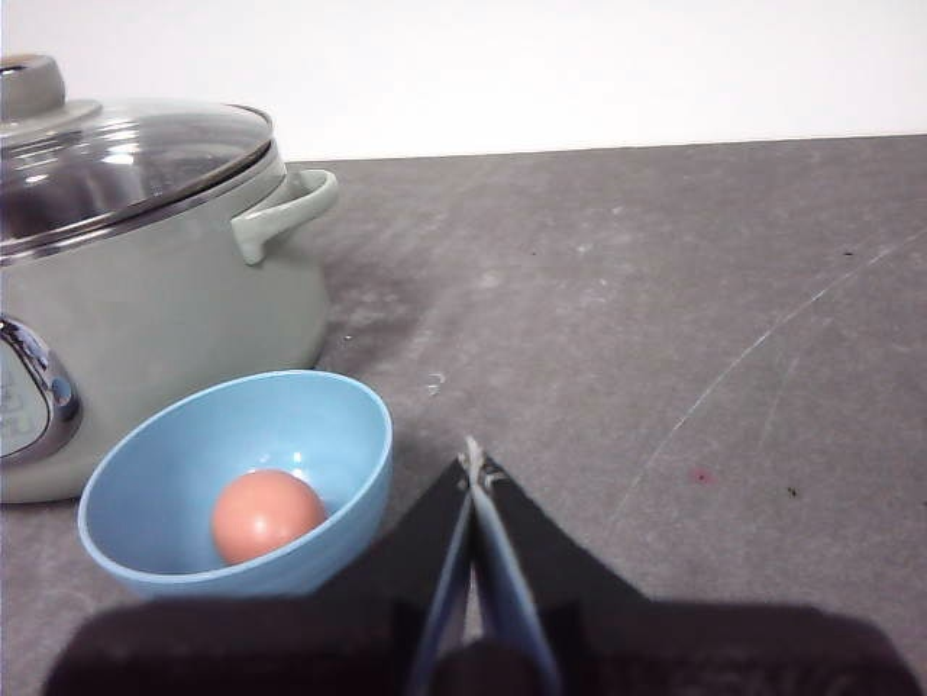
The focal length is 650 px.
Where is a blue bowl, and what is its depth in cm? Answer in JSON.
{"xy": [310, 424], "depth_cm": 30.9}
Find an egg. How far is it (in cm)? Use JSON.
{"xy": [265, 508], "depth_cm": 26.0}
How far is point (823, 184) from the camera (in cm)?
56.8
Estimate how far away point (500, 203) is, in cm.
63.1
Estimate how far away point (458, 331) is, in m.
0.433
